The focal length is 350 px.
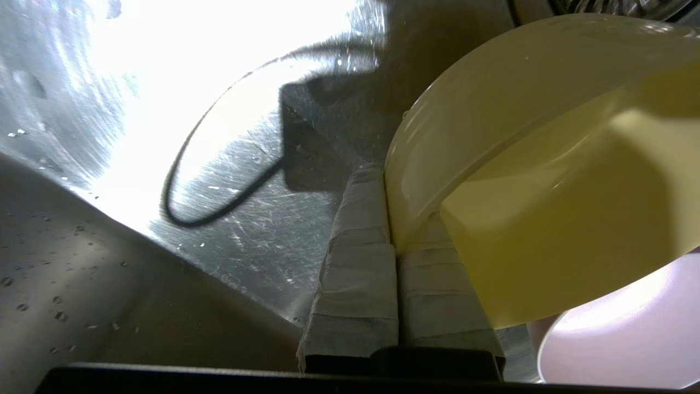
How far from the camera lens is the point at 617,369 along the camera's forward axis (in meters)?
0.242

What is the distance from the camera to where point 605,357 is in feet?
0.807

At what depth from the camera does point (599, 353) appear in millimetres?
248

